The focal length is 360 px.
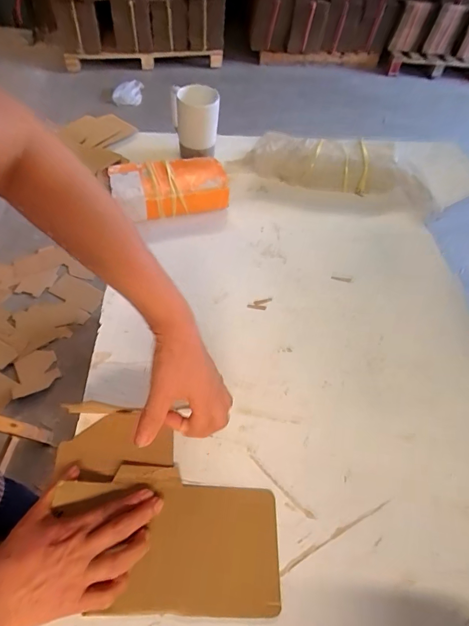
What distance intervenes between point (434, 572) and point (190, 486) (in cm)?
27.9

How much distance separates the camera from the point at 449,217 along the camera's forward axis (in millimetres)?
1600

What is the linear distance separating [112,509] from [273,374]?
10.43 inches

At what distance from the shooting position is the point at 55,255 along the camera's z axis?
5.442ft

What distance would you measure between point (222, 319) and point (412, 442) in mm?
311

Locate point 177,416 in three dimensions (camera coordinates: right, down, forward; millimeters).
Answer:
(-62, 112, 386)

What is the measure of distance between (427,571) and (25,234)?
2.012 meters

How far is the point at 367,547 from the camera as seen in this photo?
0.406 meters

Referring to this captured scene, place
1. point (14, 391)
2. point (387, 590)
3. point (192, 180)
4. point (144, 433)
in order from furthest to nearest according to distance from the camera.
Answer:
point (14, 391) → point (192, 180) → point (387, 590) → point (144, 433)

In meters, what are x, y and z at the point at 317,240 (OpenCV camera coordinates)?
(0.160, -0.140, 0.695)

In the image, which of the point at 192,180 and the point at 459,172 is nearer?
the point at 192,180

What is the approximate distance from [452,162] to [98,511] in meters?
1.079

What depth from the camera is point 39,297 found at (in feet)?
5.013

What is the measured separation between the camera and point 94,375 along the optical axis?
497 millimetres

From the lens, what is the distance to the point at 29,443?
1.147 m

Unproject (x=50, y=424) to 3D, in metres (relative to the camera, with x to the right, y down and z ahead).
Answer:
(-0.628, 0.380, 1.210)

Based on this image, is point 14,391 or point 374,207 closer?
point 374,207

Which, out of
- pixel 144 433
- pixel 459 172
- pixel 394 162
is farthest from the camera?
pixel 459 172

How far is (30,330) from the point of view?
1432mm

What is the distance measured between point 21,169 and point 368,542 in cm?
52.1

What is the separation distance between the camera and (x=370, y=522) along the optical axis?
1.378ft

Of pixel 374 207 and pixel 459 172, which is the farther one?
pixel 459 172

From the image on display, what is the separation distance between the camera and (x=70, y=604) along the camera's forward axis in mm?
333
